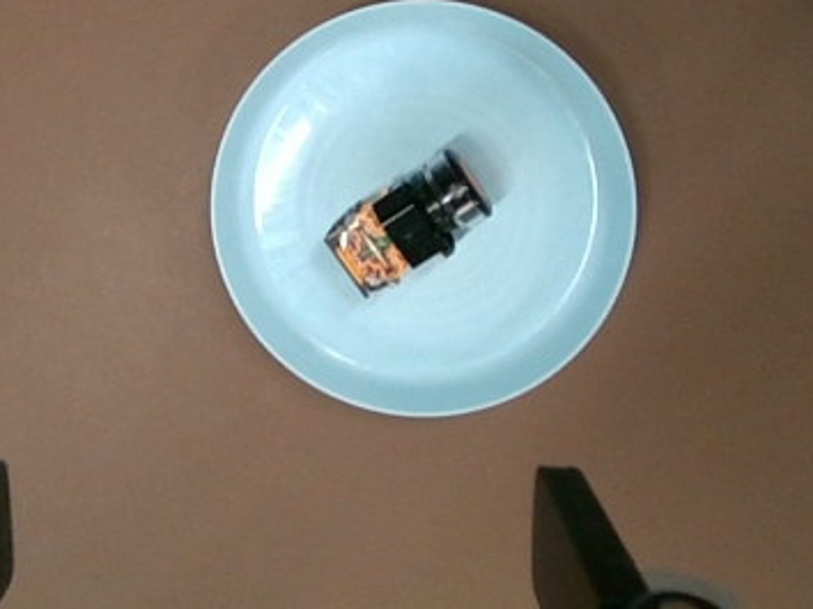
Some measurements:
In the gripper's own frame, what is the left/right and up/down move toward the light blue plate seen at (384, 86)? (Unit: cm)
right 3.4, up 8.2
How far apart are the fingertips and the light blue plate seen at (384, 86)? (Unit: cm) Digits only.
25.3
